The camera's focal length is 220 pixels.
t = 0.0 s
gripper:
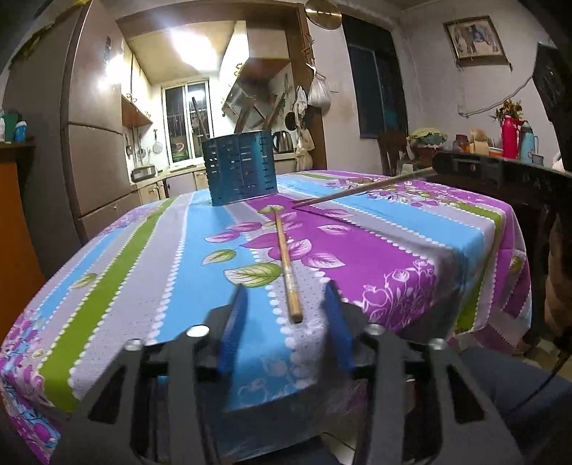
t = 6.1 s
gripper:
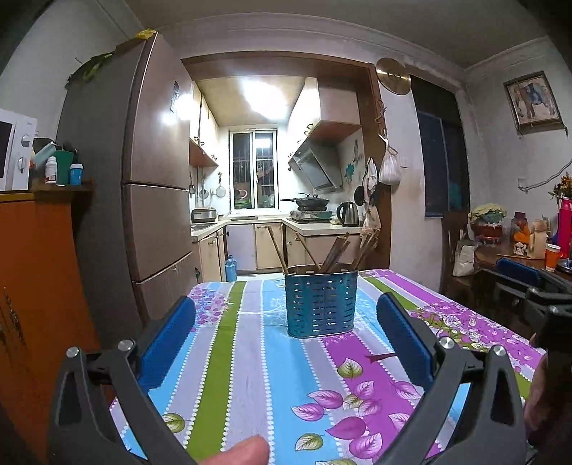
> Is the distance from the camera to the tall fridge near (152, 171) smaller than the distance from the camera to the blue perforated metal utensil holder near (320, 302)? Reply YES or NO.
NO
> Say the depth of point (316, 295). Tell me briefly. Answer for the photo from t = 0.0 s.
I'd estimate 13 centimeters.
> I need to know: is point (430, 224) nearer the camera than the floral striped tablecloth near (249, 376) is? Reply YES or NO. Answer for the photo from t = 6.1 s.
NO
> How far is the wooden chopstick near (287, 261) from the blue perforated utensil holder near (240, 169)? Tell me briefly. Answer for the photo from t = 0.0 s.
I'd say 31 centimeters.
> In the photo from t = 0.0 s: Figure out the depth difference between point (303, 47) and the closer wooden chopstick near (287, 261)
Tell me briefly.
Something like 105 centimeters.
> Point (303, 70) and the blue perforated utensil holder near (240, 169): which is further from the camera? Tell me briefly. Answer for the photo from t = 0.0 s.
That's point (303, 70).
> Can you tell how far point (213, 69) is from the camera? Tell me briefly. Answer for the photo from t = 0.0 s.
Its depth is about 254 centimeters.
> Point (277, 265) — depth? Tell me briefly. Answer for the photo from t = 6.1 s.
It's about 311 centimeters away.
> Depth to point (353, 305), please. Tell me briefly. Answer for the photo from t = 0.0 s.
It's about 10 centimeters away.
